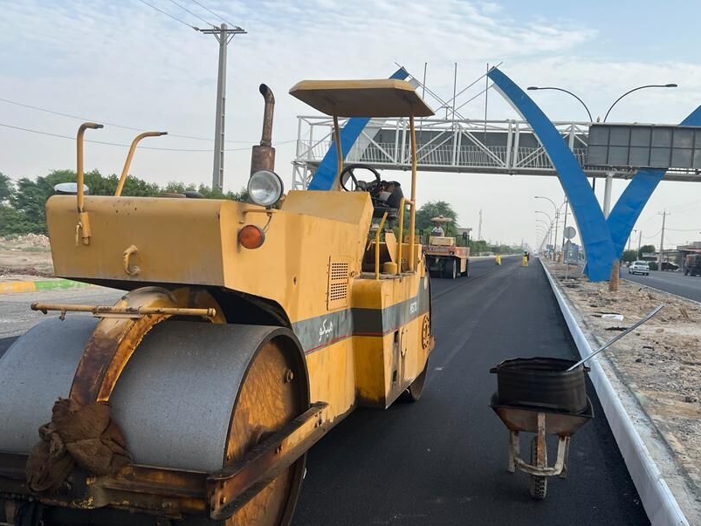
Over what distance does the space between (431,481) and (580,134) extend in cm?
3503

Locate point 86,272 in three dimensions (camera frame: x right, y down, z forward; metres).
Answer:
(-1.10, 0.04, 2.90)

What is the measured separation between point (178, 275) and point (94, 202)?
0.47 metres

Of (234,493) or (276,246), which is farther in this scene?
(276,246)

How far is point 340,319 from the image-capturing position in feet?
13.9

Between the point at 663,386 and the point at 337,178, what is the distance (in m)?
4.28

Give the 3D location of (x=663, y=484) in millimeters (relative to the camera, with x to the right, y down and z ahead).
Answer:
(1830, 1295, 3842)

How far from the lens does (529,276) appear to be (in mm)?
37827

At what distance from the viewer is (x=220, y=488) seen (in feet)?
8.03

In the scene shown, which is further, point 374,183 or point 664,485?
point 374,183

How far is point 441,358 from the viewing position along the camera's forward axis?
907 cm

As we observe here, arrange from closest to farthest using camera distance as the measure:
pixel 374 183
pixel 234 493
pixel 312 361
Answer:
pixel 234 493
pixel 312 361
pixel 374 183

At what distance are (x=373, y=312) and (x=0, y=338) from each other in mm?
7011

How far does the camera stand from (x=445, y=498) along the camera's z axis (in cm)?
416

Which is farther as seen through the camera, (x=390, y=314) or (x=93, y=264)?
(x=390, y=314)

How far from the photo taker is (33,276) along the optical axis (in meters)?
18.6

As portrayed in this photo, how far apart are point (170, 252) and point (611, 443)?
4.16 metres

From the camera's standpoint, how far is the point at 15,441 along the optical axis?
278 cm

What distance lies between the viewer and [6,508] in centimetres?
269

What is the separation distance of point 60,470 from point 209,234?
1.01 meters

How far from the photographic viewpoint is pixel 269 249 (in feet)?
10.1

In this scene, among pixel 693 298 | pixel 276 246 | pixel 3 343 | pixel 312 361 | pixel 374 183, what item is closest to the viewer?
pixel 276 246

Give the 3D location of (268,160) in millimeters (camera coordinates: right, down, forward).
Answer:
(-395, -498, 3291)
